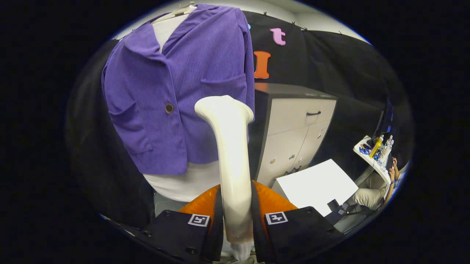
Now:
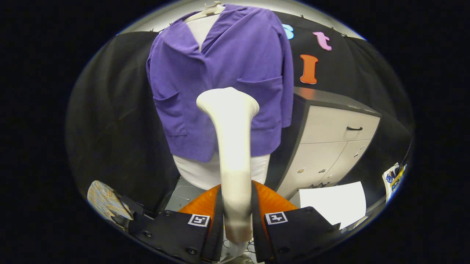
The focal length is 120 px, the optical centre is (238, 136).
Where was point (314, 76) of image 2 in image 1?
[266, 70]
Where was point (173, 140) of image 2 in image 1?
[139, 158]
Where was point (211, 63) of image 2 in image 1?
[173, 64]
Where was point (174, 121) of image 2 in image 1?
[135, 137]
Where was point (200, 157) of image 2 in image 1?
[173, 170]
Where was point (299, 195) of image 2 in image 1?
[279, 185]
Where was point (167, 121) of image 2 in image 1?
[128, 138]
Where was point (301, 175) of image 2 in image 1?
[274, 165]
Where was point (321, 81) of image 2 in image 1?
[273, 75]
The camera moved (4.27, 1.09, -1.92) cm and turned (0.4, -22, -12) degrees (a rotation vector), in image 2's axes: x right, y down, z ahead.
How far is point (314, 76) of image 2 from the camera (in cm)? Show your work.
In image 1: (266, 70)
Lens distortion: too large to triangulate
Estimated depth: about 76.7 cm
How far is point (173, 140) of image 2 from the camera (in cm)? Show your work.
In image 1: (139, 158)
Lens distortion: too large to triangulate
Estimated depth: about 37.4 cm
